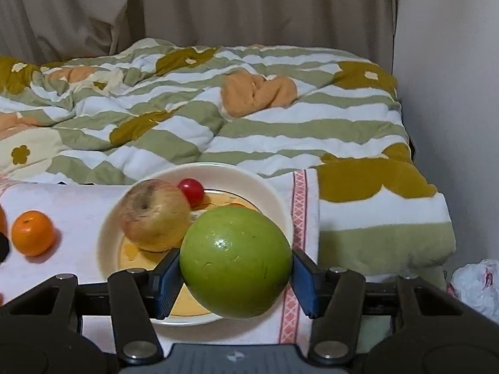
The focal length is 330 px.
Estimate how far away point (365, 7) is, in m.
1.165
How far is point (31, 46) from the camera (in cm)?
137.3
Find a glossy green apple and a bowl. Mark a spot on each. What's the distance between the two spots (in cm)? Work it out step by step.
Glossy green apple: at (235, 263), depth ≈ 11.5 cm
Bowl: at (228, 182), depth ≈ 38.1 cm
Difference in the image plane ≈ 2.6 cm
Depth difference = 38.1 − 11.5 = 26.6 cm
Total distance = √(difference in the image plane² + depth difference²) = √(2.6² + 26.6²) = 26.7 cm
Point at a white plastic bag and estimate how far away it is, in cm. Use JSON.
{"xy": [483, 286], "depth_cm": 48.4}
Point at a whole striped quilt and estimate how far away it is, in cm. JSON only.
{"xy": [129, 115], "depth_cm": 91.5}
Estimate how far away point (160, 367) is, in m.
0.052
